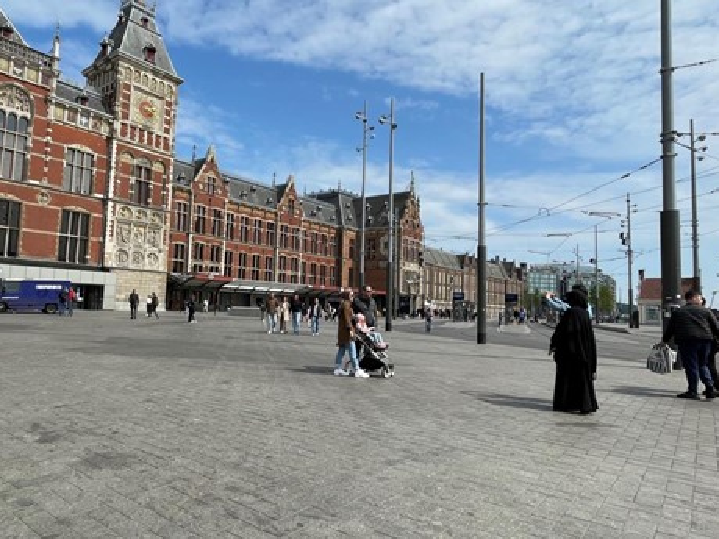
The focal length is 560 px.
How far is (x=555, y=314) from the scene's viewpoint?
7592 cm

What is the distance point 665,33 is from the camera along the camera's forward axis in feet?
45.4

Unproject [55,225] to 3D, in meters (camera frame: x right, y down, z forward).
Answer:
(-21.31, -3.06, 37.10)

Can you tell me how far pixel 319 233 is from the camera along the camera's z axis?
71793 mm

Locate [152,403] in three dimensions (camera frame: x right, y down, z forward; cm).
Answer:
(-248, 161, 647)

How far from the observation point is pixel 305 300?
67077mm

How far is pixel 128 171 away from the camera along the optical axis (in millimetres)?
42037

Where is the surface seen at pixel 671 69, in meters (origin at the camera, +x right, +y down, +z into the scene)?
(6.87, -4.48, 13.64)

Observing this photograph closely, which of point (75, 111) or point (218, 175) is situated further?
point (218, 175)

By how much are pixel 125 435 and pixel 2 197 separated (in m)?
36.2

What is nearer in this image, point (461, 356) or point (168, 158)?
point (461, 356)

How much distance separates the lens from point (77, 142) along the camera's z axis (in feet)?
127

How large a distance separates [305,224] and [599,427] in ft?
209

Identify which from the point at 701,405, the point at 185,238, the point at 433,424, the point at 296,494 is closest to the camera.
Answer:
the point at 296,494

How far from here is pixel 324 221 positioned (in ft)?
239

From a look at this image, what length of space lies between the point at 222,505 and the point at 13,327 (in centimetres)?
1906

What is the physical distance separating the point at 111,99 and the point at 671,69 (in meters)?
39.5

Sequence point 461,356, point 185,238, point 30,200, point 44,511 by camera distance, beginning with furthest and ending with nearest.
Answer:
point 185,238 → point 30,200 → point 461,356 → point 44,511

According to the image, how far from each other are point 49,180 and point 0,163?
329 centimetres

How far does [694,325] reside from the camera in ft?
31.4

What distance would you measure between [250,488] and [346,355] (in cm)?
792

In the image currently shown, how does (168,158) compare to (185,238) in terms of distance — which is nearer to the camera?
(168,158)

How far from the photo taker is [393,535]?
3186 mm
